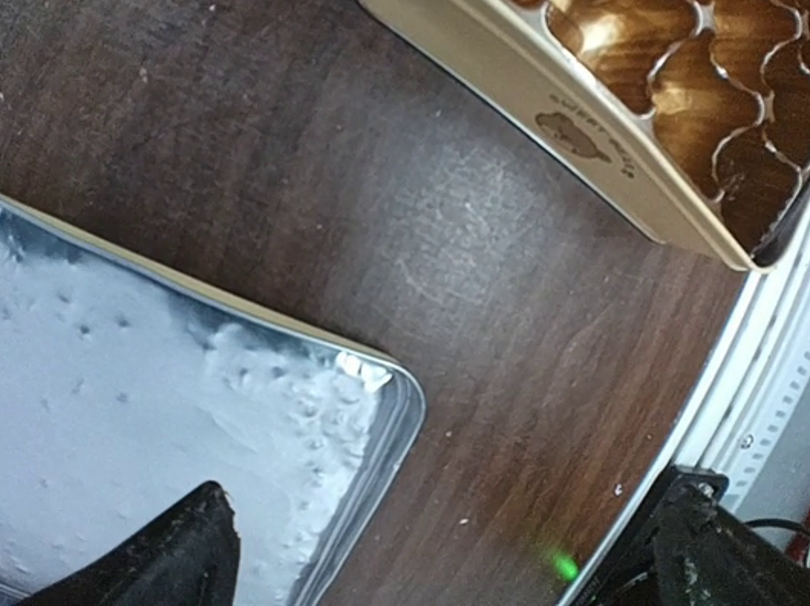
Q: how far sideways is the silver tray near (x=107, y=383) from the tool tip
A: 0.113m to the left
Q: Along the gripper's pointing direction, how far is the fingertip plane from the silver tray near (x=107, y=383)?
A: 0.049m
